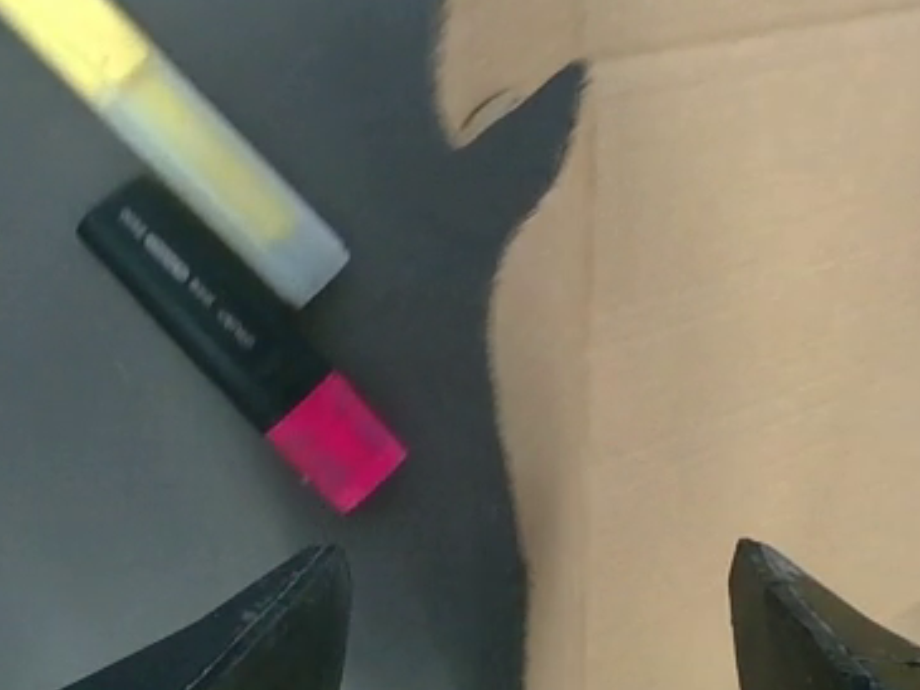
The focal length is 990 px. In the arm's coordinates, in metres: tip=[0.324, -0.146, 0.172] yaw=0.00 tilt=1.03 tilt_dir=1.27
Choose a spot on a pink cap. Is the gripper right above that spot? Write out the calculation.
Pink cap: pixel (333, 439)
Spot straight below the gripper: (535, 569)
Offset right in the picture ≈ 0.001 m
Offset up in the picture ≈ 0.032 m
Picture right, in the arm's axes = (cos(yaw), sin(yaw)) = (cos(0.00), sin(0.00)) = (1.000, 0.000)
Picture up, in the arm's axes = (-sin(yaw), cos(yaw)) = (0.000, 1.000)
Move = offset right * picture right + offset up * picture up = 0.001 * (1.000, 0.000) + 0.032 * (0.000, 1.000) = (0.001, 0.032) m
Goal = tip + move = (0.324, -0.146) + (0.001, 0.032) = (0.325, -0.114) m
Distance to move = sqrt(0.001^2 + 0.032^2) = 0.032 m
Lined up (within 0.02 m)? 0.032 >= 0.02, so no
